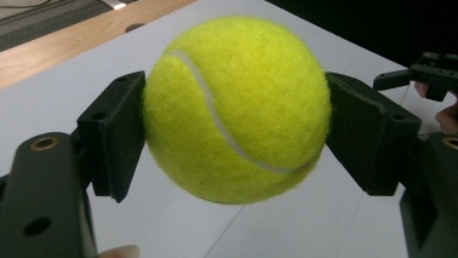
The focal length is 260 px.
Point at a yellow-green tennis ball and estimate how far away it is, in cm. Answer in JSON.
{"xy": [236, 105], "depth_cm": 7.7}
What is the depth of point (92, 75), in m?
0.343
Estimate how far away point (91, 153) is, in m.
0.077
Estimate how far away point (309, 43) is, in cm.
46.6
